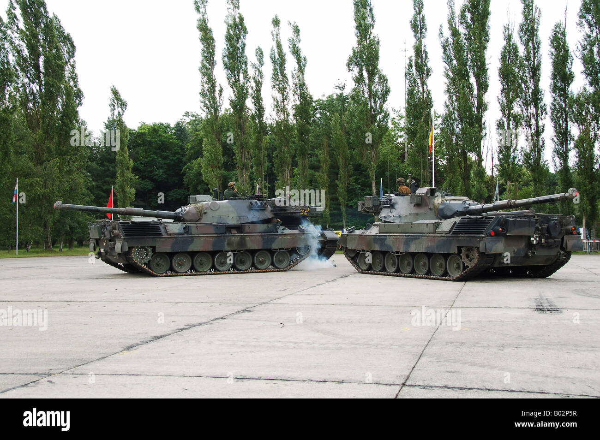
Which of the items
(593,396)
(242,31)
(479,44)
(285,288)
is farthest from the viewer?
(242,31)

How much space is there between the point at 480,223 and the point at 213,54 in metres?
31.5

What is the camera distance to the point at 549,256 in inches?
643

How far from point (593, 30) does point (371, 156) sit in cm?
1598

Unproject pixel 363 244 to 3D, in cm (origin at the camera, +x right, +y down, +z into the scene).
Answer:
(224, 87, 2016)

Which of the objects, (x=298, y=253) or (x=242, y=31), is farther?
(x=242, y=31)

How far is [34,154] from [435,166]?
29.6m

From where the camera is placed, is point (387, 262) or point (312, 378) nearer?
point (312, 378)

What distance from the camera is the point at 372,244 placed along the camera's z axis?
775 inches

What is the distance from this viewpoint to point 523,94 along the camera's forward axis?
124ft

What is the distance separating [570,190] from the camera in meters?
13.2

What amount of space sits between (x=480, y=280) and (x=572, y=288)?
291 cm

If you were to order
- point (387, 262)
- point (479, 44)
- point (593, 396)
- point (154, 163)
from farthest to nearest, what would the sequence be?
1. point (154, 163)
2. point (479, 44)
3. point (387, 262)
4. point (593, 396)

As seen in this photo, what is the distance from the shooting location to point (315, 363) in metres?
6.18

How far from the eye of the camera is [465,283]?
15.5 m

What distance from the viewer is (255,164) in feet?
145

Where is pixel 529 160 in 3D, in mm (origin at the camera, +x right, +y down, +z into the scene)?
(15035, -3891, 37469)

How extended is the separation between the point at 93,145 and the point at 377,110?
117 feet

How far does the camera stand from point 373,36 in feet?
130

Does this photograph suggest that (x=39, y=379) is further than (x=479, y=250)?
No

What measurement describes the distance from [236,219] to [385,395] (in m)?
16.4

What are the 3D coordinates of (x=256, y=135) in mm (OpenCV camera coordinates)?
(-3341, -6453, 43750)

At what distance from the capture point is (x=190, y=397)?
4.88 m
